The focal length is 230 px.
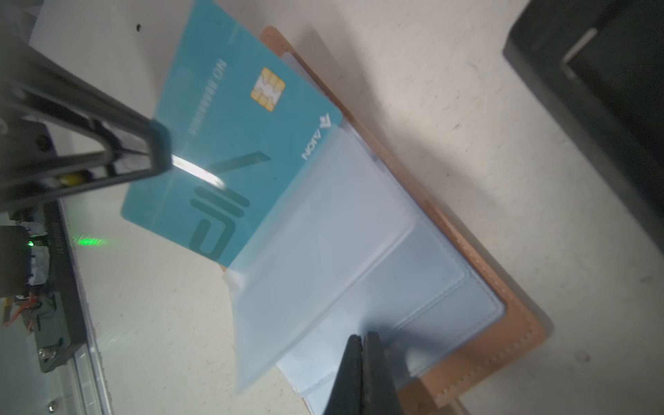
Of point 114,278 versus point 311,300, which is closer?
point 311,300

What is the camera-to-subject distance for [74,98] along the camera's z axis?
8.1cm

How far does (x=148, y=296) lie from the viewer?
0.548 ft

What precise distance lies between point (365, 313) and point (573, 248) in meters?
0.074

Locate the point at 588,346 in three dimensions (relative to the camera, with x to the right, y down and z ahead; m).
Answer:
(0.077, 0.039, 0.073)

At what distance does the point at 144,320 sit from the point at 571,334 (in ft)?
0.790

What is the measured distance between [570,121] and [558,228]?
31 mm

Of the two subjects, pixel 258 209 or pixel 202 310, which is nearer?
pixel 258 209

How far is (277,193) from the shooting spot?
11.0 centimetres

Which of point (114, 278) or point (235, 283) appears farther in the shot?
point (114, 278)

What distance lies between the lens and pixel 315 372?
0.339 feet

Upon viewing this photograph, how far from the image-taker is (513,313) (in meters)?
0.081

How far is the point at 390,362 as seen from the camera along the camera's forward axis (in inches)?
3.65

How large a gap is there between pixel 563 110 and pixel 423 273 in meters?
0.063

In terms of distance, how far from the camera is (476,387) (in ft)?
0.280

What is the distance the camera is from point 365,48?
0.106 meters

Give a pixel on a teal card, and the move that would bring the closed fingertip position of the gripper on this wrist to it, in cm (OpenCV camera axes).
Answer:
(222, 143), offset (-5.2, -7.9, 0.2)

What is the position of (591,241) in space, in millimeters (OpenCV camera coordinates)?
(78, 8, 73)
